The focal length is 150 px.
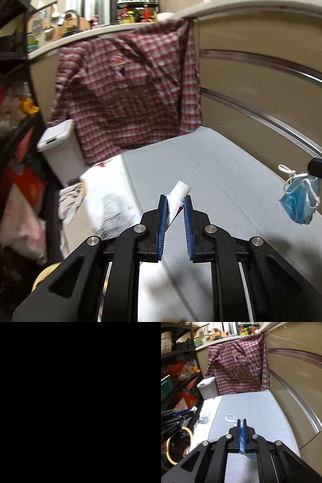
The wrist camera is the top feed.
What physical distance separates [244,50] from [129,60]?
576mm

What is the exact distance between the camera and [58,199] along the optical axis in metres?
0.692

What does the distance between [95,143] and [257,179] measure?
911 millimetres

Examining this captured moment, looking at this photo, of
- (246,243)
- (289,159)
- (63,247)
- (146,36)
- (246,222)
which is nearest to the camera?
(246,243)

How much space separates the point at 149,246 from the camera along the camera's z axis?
0.065m

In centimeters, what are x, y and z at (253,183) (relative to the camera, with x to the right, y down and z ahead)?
(24.5, 6.0, 35.2)

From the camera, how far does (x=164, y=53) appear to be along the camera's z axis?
1.831 feet

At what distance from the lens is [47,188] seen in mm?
688

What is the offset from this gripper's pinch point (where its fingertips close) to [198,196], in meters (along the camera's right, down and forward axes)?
(0.073, 0.048, 0.215)

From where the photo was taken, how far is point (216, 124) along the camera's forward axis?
1.985ft

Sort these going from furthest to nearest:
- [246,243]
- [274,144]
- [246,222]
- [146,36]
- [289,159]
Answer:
[146,36], [274,144], [289,159], [246,222], [246,243]

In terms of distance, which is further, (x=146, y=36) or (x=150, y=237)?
(x=146, y=36)

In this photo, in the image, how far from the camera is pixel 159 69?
0.598 metres

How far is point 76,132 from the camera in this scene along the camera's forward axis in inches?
32.26

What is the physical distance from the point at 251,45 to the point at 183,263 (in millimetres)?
583

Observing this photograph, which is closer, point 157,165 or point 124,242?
point 124,242

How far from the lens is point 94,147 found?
3.038 feet

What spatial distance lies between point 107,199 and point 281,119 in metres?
0.509

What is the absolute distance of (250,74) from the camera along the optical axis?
35.3 centimetres

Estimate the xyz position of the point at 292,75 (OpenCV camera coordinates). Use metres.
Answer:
(0.322, -0.217, 0.227)

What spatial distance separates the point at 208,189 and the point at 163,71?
0.546 m

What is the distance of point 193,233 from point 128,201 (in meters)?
0.296

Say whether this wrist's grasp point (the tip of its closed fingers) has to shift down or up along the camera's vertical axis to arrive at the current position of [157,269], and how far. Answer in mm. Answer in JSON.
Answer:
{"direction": "down", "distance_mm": 157}

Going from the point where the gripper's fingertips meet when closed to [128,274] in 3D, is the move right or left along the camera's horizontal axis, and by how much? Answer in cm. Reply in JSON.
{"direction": "left", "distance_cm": 2.6}

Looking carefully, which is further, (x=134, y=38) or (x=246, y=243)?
(x=134, y=38)

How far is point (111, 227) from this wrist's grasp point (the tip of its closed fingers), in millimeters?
218

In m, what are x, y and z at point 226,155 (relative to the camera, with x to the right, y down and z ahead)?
(0.208, -0.016, 0.451)
